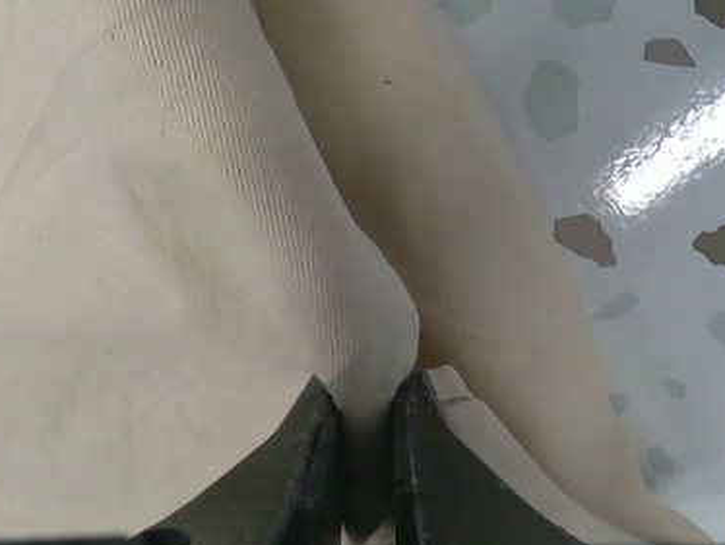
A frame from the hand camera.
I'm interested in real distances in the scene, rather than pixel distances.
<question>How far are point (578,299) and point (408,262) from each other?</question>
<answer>0.057 meters</answer>
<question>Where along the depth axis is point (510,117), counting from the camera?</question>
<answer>0.205 meters</answer>
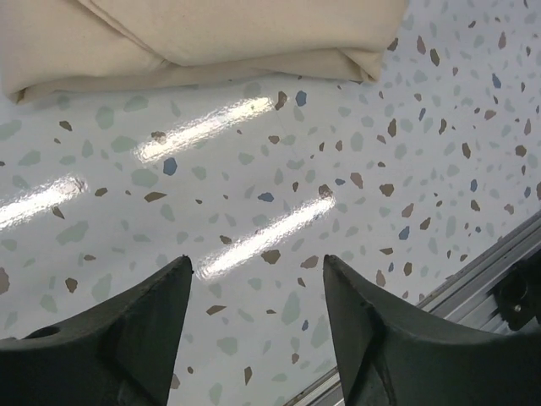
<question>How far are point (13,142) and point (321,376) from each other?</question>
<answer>0.359 meters</answer>
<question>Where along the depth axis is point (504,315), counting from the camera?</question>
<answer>0.433 meters</answer>
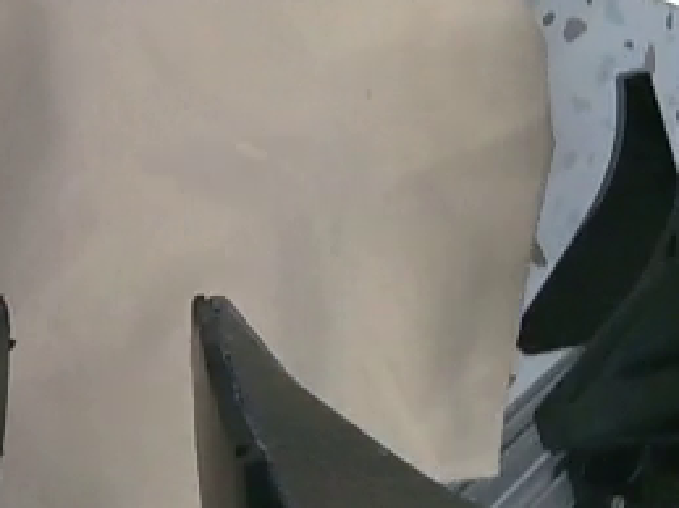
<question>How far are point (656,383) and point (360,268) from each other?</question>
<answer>0.100 meters</answer>
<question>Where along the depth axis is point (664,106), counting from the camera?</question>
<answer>0.623 meters</answer>
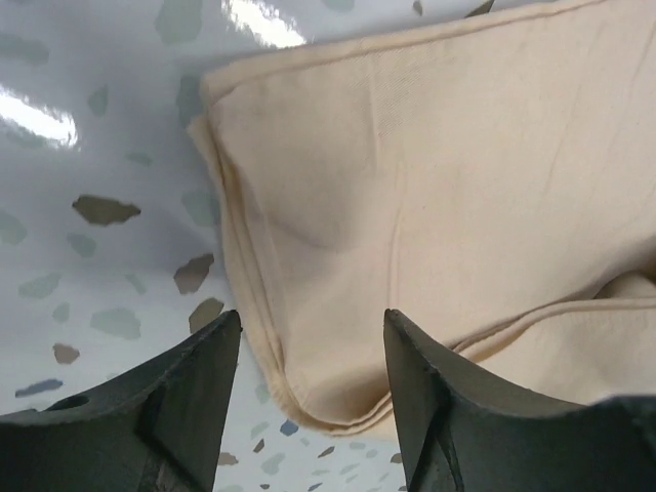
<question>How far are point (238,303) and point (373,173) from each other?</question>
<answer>0.079 meters</answer>
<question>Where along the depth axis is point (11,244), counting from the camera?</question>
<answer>0.127 meters</answer>
